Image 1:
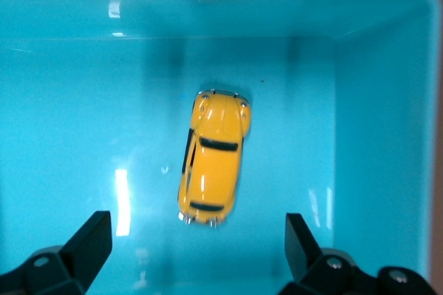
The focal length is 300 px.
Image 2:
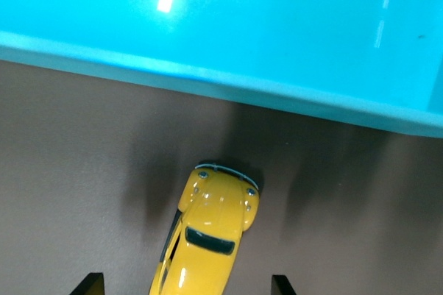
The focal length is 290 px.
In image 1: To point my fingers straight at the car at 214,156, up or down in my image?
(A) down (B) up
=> B
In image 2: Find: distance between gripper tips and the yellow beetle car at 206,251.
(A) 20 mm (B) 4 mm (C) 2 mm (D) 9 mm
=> A
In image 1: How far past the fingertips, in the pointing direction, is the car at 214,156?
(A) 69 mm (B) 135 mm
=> A
